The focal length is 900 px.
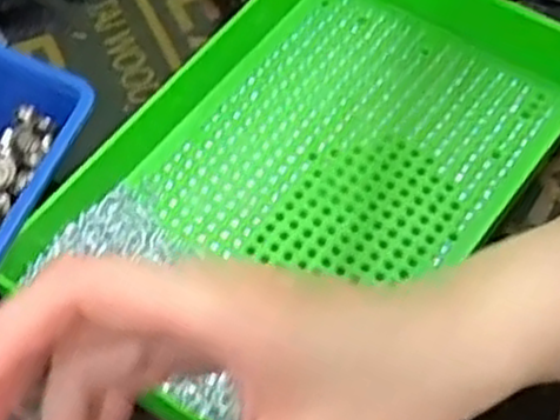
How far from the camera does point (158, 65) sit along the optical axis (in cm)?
45.4

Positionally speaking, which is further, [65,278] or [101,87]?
[101,87]

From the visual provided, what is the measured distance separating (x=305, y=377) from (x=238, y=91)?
236 millimetres

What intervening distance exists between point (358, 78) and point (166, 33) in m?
0.101

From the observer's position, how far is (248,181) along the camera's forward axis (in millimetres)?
401

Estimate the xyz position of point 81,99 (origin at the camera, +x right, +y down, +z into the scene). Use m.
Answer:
(-0.084, -0.046, 0.379)

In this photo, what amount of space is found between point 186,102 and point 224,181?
4.5 centimetres

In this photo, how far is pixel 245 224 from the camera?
15.24 inches

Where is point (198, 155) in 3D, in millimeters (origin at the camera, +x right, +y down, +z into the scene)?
(-38, -24, 407)

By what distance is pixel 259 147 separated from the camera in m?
0.413

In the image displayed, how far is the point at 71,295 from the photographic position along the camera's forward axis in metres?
0.202

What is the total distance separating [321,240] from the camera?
384 millimetres

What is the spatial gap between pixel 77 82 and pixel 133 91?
67 millimetres

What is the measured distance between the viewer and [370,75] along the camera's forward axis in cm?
44.2

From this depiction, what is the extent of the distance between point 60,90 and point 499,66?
20.4 centimetres

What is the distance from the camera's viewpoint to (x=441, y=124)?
42.7 centimetres

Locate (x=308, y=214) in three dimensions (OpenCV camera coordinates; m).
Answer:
(0.011, 0.003, 0.391)

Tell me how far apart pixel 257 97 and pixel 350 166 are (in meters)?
0.058

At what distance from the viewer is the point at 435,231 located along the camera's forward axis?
1.284ft
